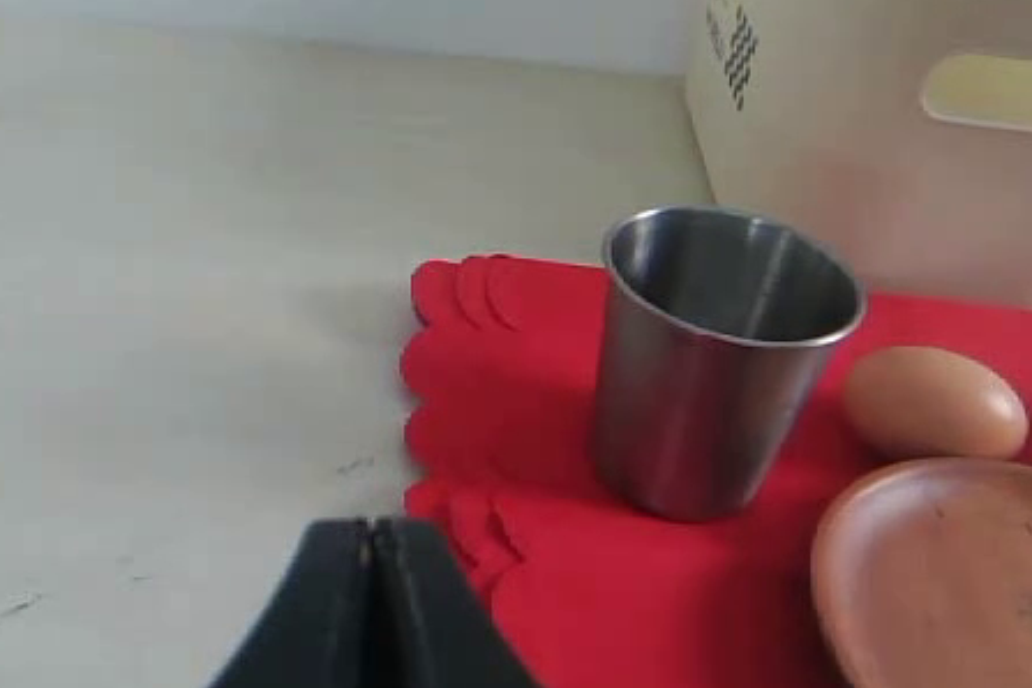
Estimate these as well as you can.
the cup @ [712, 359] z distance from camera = 0.32 m
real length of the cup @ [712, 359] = 0.10 m
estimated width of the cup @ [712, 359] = 0.07 m
